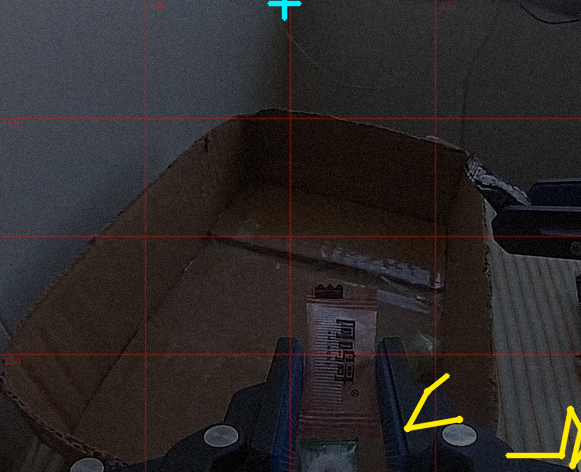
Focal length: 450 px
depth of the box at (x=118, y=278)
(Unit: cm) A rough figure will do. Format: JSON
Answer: {"answer_cm": 21}
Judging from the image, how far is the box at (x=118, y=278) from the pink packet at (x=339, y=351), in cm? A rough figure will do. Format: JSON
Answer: {"answer_cm": 13}
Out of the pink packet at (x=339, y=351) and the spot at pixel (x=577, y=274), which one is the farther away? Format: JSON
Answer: {"answer": "spot at pixel (x=577, y=274)"}
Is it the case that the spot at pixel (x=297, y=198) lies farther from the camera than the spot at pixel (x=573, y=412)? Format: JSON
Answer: {"answer": true}
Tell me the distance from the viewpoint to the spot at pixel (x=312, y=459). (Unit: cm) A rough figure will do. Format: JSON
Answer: {"answer_cm": 17}
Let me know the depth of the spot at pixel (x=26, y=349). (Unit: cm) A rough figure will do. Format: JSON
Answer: {"answer_cm": 15}
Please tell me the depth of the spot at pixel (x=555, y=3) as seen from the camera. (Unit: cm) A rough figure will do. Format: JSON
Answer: {"answer_cm": 52}
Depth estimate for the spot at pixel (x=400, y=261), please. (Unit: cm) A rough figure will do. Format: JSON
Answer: {"answer_cm": 28}
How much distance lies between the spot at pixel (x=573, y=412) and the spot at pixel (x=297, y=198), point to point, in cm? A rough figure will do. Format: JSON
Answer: {"answer_cm": 24}
